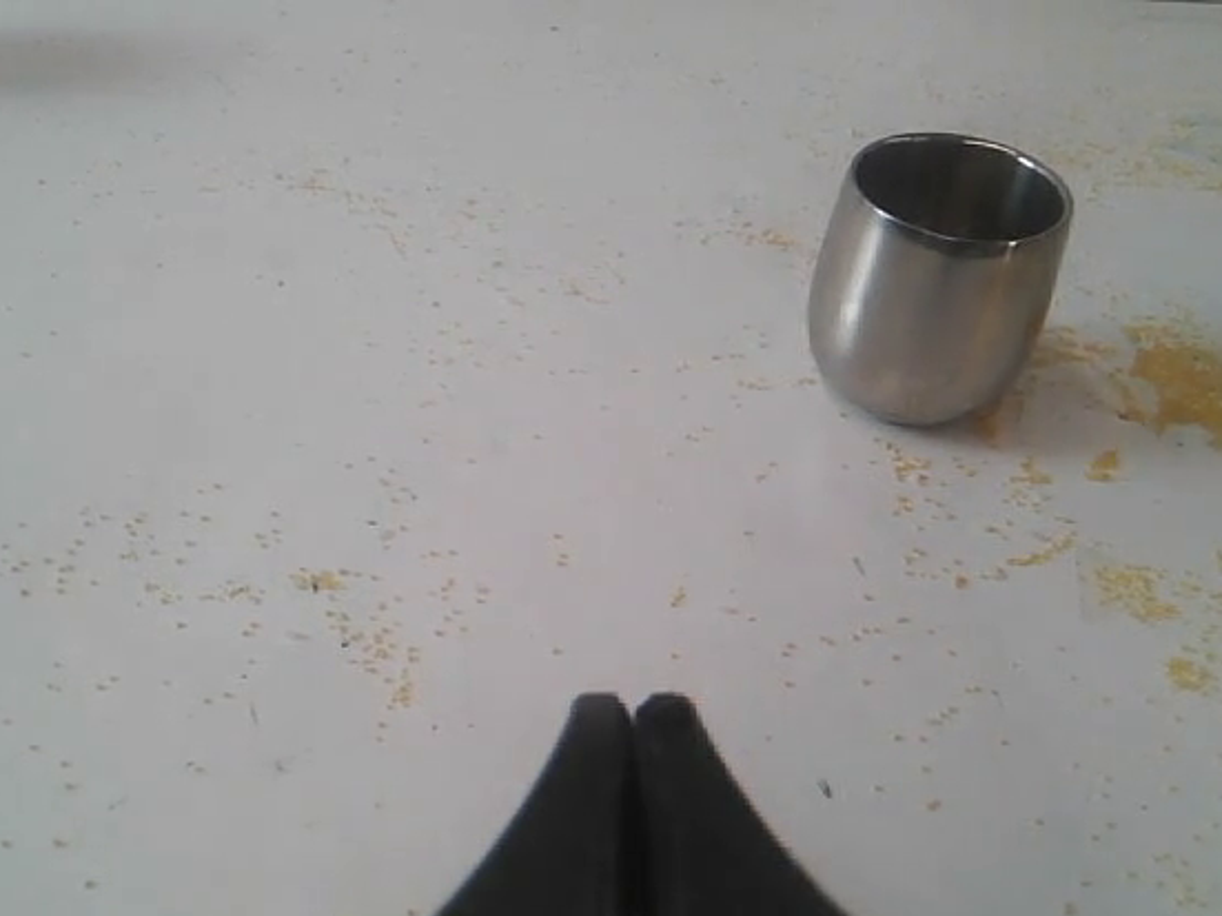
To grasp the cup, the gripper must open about 2.8 inches.
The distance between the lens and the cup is 13.8 inches.
